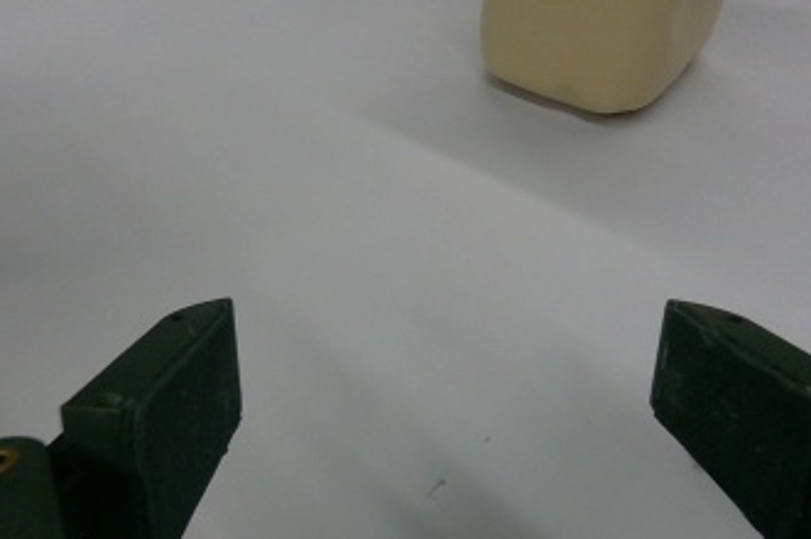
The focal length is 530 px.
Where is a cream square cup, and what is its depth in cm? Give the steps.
Pixel: (596, 55)
Edges: (486, 56), (697, 56)
Span in the image = 697 - 486 = 211 px
Actual span ≈ 8.6 cm
Distance = focal length * actual span / span in the image = 530 * 8.6 / 211 = 21.6 cm
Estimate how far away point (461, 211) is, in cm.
20.4
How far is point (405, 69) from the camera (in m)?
0.27
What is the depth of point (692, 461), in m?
0.14
